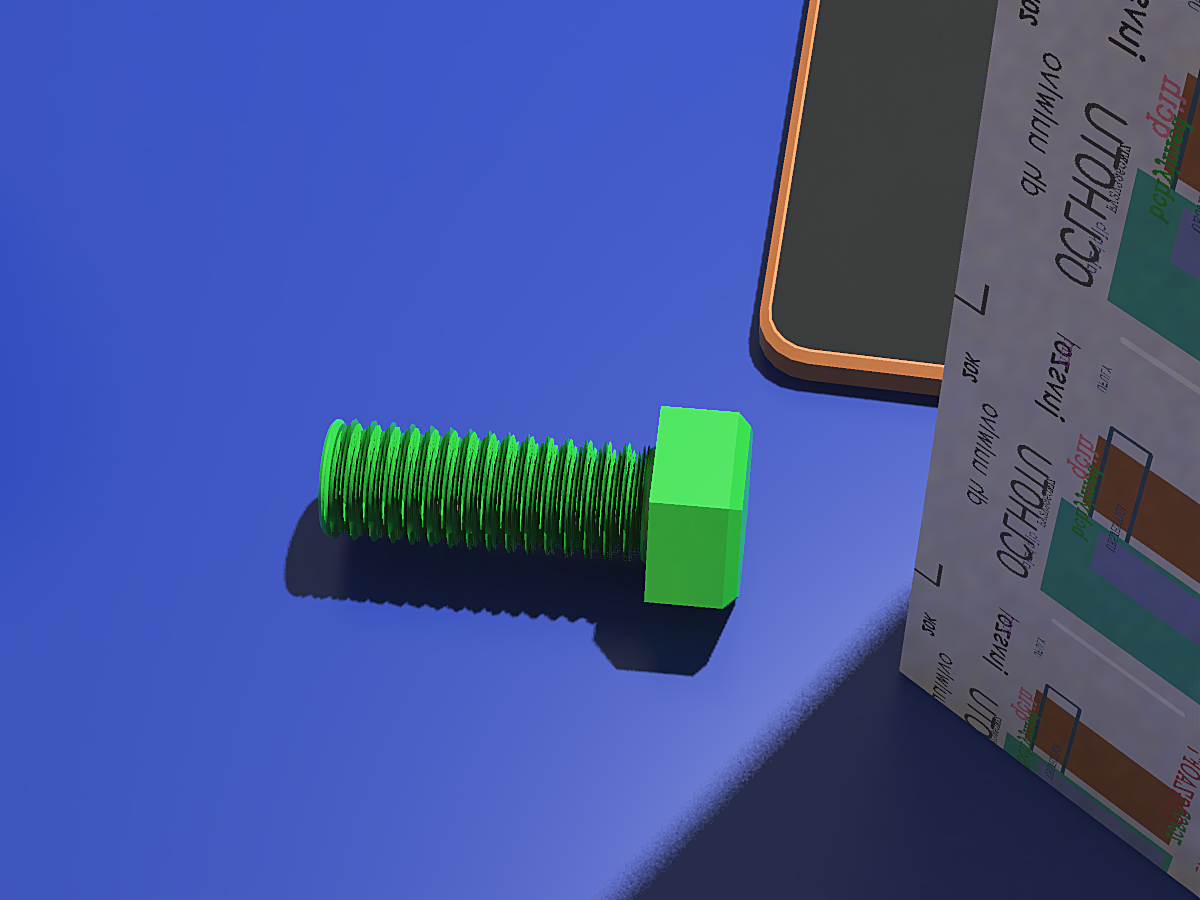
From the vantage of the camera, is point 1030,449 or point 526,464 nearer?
point 1030,449

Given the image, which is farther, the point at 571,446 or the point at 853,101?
the point at 853,101

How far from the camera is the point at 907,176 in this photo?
1.536 feet

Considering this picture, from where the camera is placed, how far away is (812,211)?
465 millimetres

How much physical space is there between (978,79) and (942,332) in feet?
0.189

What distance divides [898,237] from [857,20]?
0.168 ft

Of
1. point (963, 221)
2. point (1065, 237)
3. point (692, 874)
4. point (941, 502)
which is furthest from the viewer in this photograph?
point (963, 221)

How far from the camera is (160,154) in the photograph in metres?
0.486

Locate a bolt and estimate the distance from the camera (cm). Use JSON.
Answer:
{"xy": [557, 496], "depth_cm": 41.7}

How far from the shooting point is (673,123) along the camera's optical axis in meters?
0.487

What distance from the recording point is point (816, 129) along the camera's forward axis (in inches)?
18.69

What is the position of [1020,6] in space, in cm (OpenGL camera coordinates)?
(4.6, 4.9, -28.8)

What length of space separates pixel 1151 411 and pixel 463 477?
131mm

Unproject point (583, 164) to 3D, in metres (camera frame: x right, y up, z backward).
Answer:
(-0.003, 0.053, -0.482)

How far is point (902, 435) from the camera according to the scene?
0.448 m

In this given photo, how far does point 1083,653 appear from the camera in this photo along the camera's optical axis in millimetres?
375

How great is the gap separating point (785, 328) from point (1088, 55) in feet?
0.554

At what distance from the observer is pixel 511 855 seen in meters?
0.408
